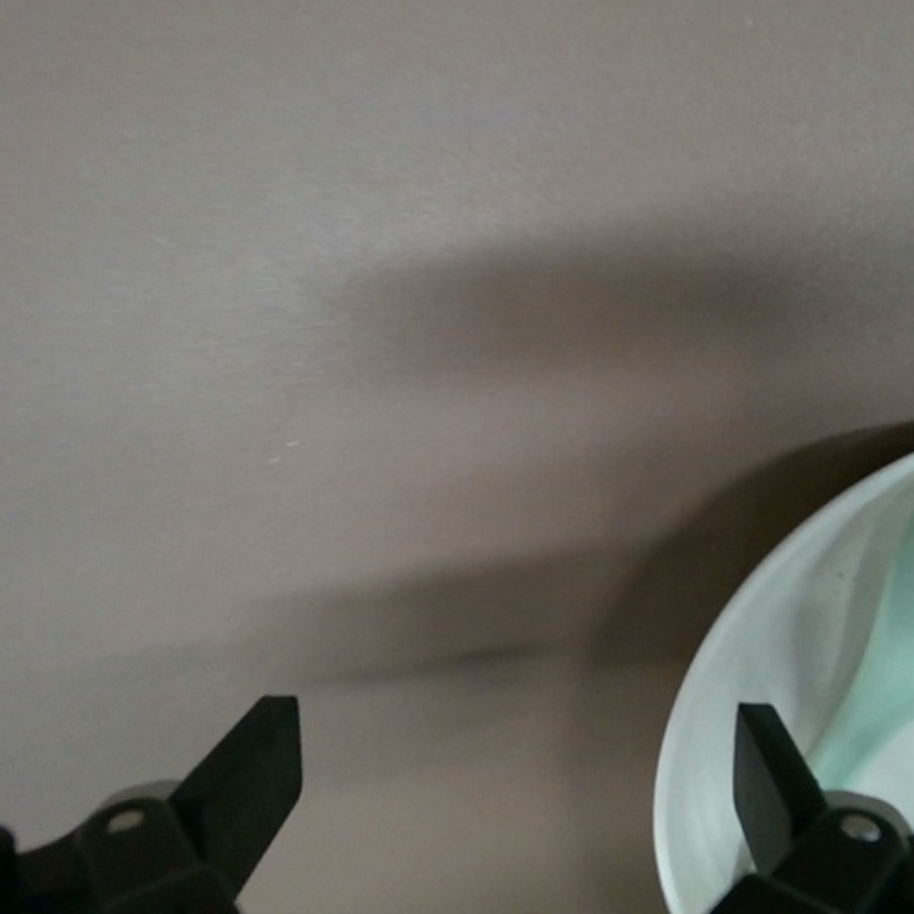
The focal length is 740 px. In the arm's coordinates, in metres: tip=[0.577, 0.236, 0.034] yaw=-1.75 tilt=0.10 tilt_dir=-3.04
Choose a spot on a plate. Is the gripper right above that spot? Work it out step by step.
Plate: at (785, 642)
Going straight down, the gripper lands at: (524, 663)
Offset right in the image ≈ 0.071 m
Offset up in the image ≈ 0.004 m
Image right, in the arm's axes = (cos(yaw), sin(yaw)) = (cos(-1.75), sin(-1.75)) = (-0.178, -0.984)
Image up, in the arm's axes = (-sin(yaw), cos(yaw)) = (0.984, -0.178)
Move = offset right · image right + offset up · image up = 0.071 · (-0.178, -0.984) + 0.004 · (0.984, -0.178) = (-0.009, -0.071) m
Target = tip + move = (0.577, 0.236) + (-0.009, -0.071) = (0.568, 0.165) m
Distance to move = √((-0.009)² + (-0.071)²) = 0.072 m
Lined up (within 0.02 m)? 0.072 ≥ 0.02, so no
